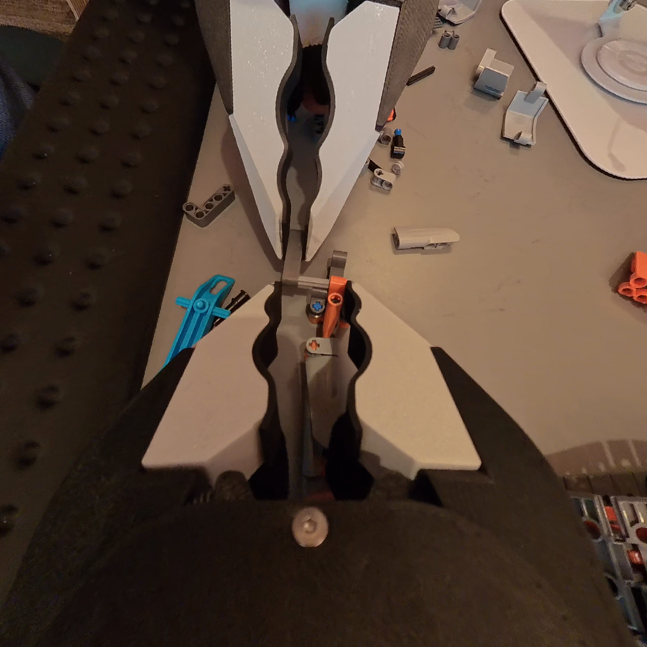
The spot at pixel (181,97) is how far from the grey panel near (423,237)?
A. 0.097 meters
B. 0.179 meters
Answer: B.
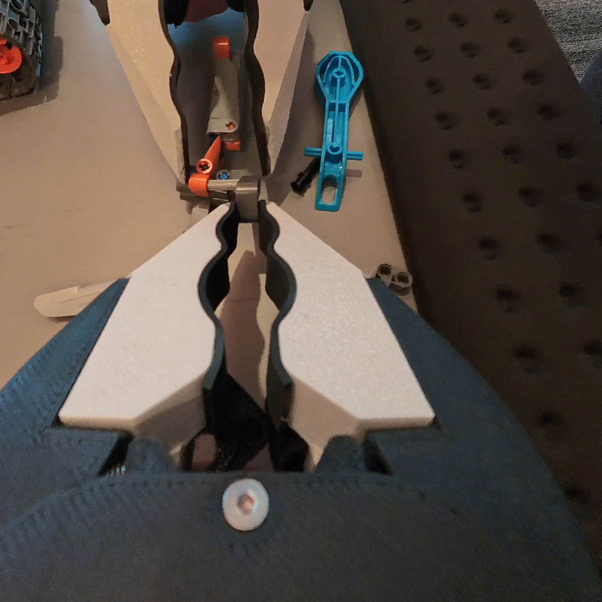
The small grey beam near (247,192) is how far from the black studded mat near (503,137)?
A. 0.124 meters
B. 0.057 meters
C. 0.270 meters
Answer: A.
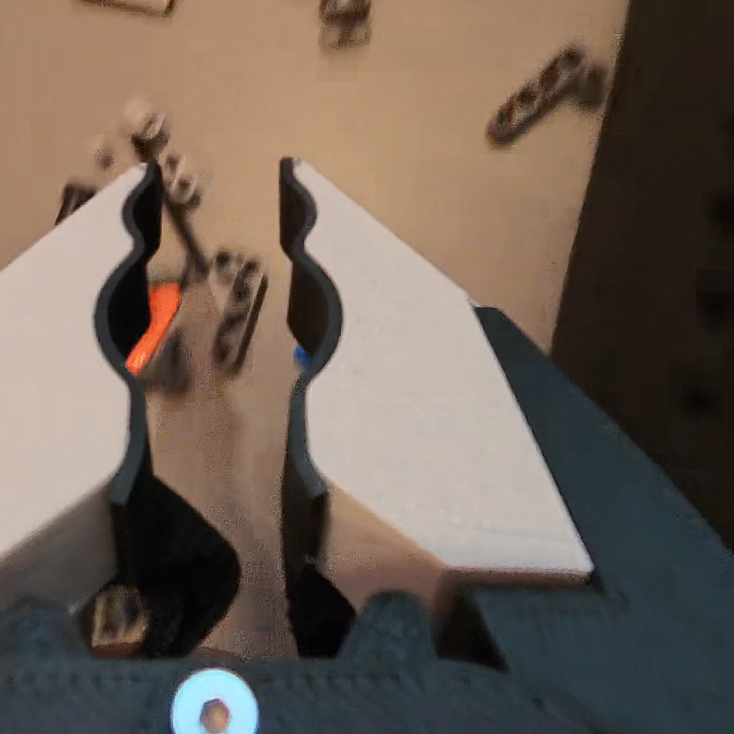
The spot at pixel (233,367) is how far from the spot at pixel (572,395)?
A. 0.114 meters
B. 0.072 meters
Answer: A.
